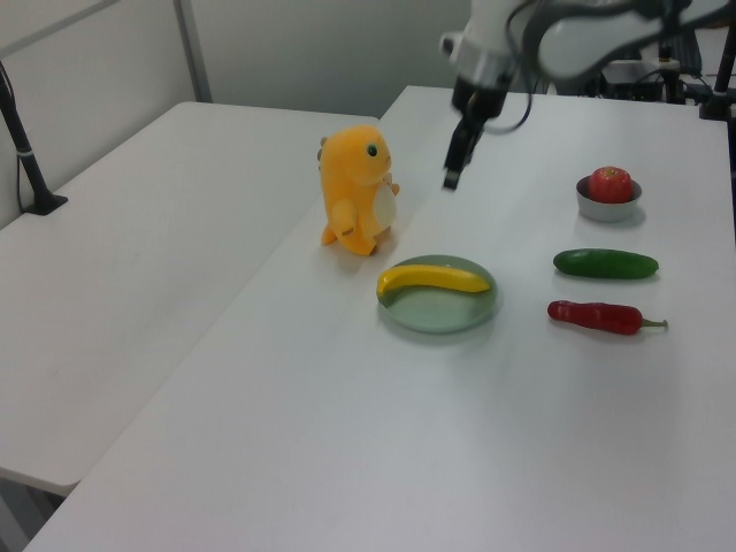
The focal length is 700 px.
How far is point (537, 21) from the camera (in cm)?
81.7
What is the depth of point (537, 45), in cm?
82.0
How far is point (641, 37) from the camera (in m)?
0.795
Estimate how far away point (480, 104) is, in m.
0.973
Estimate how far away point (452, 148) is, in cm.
98.8
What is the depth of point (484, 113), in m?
0.981
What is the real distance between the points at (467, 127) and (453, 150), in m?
0.042
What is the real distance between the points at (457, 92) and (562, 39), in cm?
21.1
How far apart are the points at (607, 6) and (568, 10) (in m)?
0.042
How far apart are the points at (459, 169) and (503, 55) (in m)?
0.165
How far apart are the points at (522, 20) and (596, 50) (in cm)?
12.9
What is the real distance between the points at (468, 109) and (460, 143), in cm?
4.9
